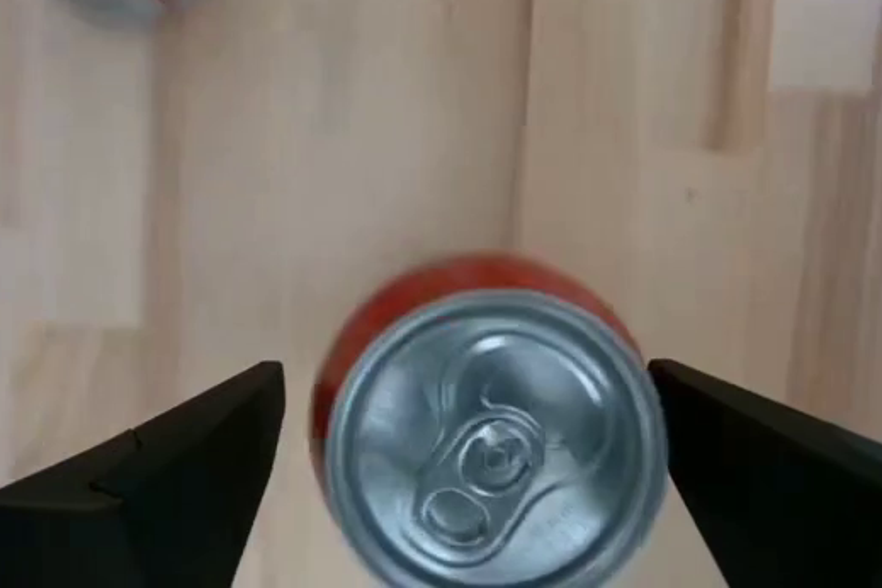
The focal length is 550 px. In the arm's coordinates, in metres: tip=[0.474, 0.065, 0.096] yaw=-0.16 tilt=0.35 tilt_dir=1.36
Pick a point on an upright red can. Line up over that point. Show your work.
Upright red can: at (473, 427)
Going straight down, the gripper lands at: (473, 380)
Error right in the image ≈ -0.002 m
Error up in the image ≈ -0.003 m
Image right, in the arm's axes = (cos(yaw), sin(yaw)) = (cos(-0.16), sin(-0.16)) = (0.987, -0.159)
Image up, in the arm's axes = (-sin(yaw), cos(yaw)) = (0.159, 0.987)
Move = error right × image right + error up × image up = -0.002 × (0.987, -0.159) + (-0.003) × (0.159, 0.987) = (-0.002, -0.003) m
Goal = tip + move = (0.474, 0.065) + (-0.002, -0.003) = (0.472, 0.062) m
Length of the move = √((-0.002)² + (-0.003)²) = 0.004 m
Lined up already (within 0.02 m)? 0.004 < 0.02, so yes
